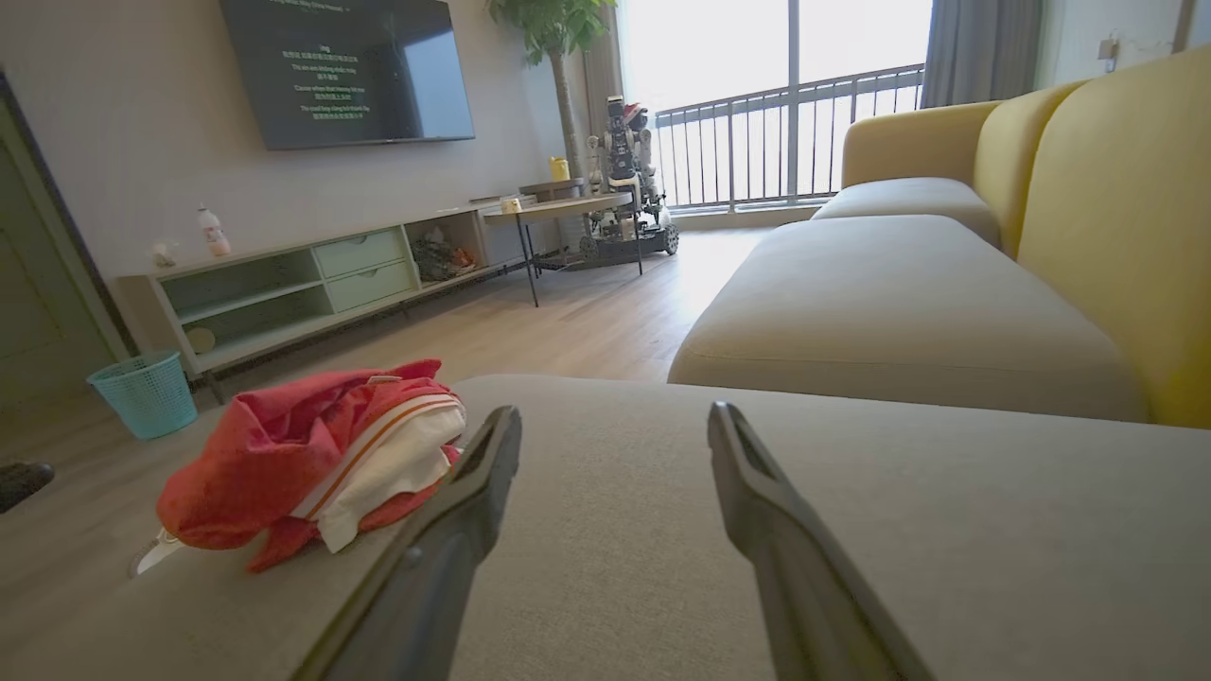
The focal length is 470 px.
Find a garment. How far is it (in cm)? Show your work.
Position in the image: (311, 454)
Edge pixels: (290, 383), (333, 553)
Span in pixels = sqrt((333 - 290)^2 + (553 - 383)^2) = 175 px
Physical span: about 11.9 cm
Distance from the camera = focal length * physical span / span in pixels = 470 * 11.9 / 175 = 32.0 cm
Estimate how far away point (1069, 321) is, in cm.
55.0
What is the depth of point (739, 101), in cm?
319.1
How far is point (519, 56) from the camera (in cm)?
300.4
